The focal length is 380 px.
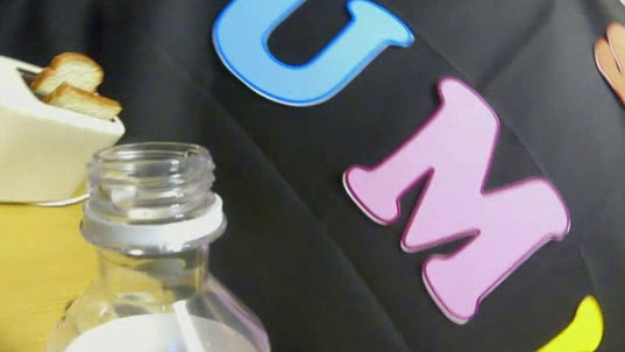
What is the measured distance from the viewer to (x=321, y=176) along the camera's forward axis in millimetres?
629

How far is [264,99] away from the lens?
65.2 cm

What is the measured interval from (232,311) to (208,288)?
10 millimetres

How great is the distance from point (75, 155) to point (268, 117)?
0.34 meters

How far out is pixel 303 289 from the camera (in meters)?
0.61

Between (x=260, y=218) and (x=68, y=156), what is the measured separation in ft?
1.09

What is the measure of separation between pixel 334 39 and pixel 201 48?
250 millimetres

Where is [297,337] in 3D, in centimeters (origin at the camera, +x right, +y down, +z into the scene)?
(-0.8, 30.8, 59.9)

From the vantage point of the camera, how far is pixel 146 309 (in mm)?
80

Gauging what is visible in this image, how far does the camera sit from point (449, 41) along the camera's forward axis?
25.10 inches

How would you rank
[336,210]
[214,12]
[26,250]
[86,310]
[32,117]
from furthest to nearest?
[214,12]
[336,210]
[26,250]
[32,117]
[86,310]

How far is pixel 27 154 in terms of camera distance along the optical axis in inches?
13.12

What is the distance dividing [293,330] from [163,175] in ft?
1.98

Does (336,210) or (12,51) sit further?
(12,51)

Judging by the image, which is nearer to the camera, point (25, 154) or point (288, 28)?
point (25, 154)

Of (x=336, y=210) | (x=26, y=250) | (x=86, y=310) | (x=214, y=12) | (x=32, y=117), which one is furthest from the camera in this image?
(x=214, y=12)

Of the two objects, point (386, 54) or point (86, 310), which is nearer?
point (86, 310)

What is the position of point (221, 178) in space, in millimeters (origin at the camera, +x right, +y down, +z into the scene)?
(-155, 5, 643)

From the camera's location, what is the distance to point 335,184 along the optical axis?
625 mm

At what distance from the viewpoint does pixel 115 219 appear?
2.90 inches

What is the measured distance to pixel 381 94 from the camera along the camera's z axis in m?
0.64

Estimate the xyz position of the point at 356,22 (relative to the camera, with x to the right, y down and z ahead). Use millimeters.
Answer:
(104, -315, 654)

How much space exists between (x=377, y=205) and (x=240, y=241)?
0.24 m
